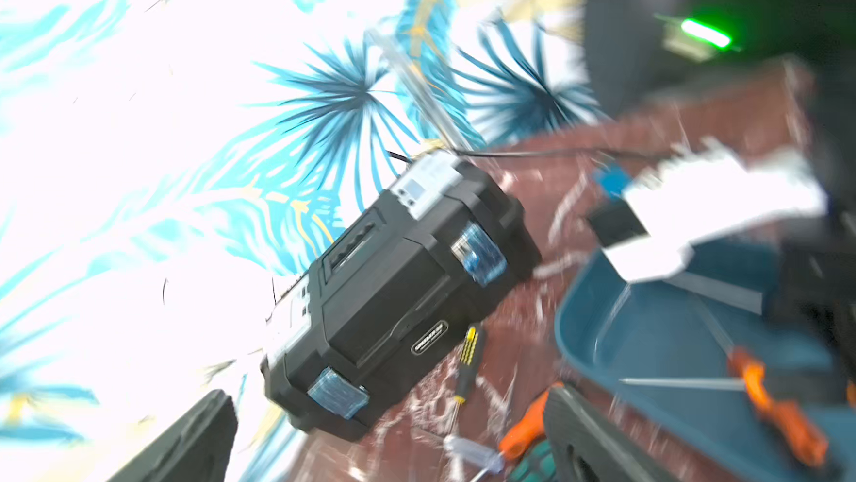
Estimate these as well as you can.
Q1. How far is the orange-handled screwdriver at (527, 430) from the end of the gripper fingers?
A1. 318 millimetres.

